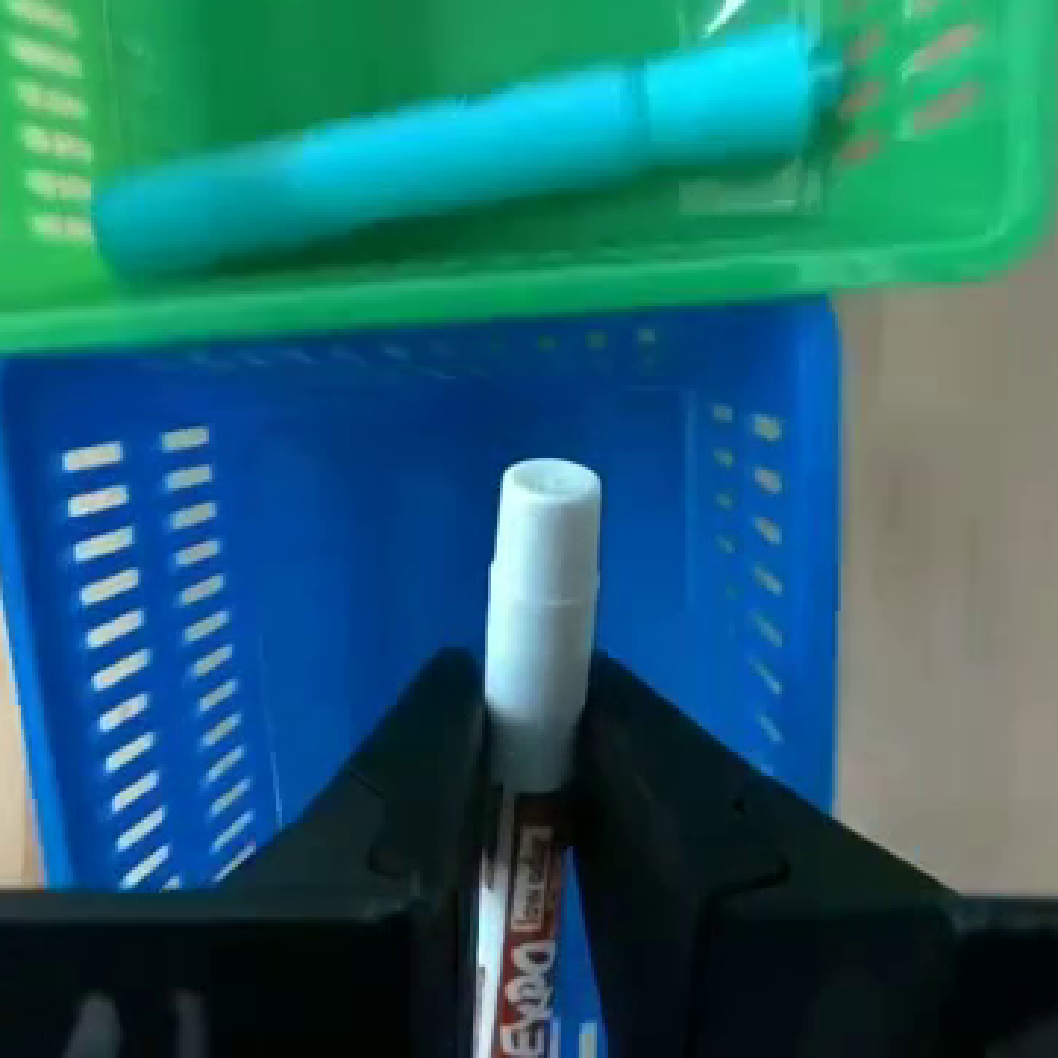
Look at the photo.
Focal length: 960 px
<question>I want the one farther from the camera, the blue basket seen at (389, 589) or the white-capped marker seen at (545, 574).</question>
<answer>The blue basket.</answer>
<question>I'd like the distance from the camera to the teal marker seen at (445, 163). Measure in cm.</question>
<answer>14.8 cm.</answer>
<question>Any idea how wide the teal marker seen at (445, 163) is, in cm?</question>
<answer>1.6 cm.</answer>
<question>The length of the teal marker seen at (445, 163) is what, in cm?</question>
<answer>12.0 cm.</answer>
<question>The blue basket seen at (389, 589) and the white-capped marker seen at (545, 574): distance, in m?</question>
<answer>0.104 m.</answer>
